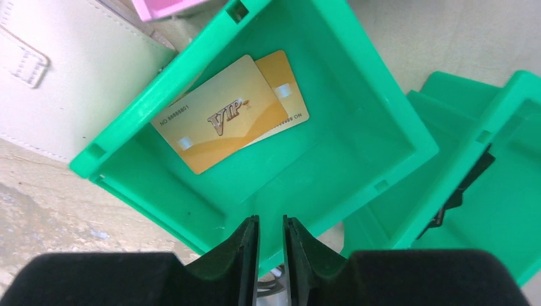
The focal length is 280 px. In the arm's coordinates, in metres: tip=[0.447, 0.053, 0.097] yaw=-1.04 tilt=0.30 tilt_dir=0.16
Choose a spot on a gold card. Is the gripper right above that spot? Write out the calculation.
Gold card: pixel (220, 116)
Where the gripper would land: (259, 154)
Gap right in the picture ~ -0.028 m
Gap up in the picture ~ 0.034 m
Picture right, in the arm's axes = (cos(yaw), sin(yaw)) = (cos(-1.04), sin(-1.04)) = (0.506, -0.862)
Picture up, in the arm's axes = (-sin(yaw), cos(yaw)) = (0.862, 0.506)
Move = gap right * picture right + gap up * picture up = -0.028 * (0.506, -0.862) + 0.034 * (0.862, 0.506) = (0.015, 0.041) m
New position = tip + move = (0.447, 0.053) + (0.015, 0.041) = (0.462, 0.094) m
Distance to move = sqrt(0.015**2 + 0.041**2) = 0.044 m
Lined up (within 0.02 m)? 0.044 >= 0.02, so no
